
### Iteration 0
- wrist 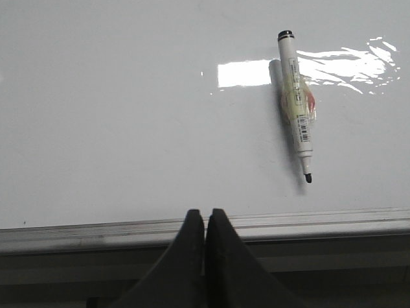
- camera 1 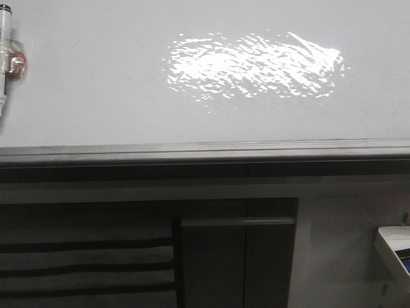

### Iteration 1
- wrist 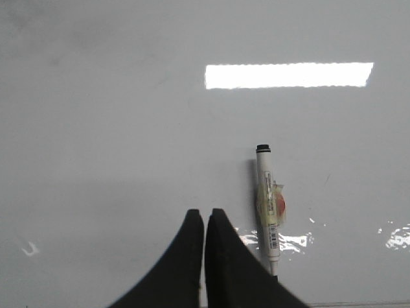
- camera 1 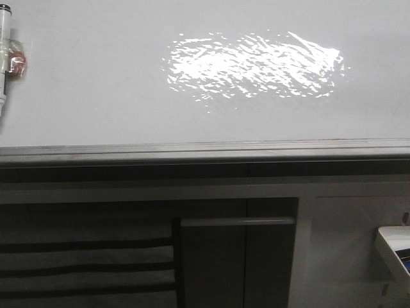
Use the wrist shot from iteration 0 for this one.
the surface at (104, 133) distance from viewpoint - 29cm
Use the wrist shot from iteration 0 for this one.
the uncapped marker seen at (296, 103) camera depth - 27cm
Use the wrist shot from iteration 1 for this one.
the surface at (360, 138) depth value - 37cm
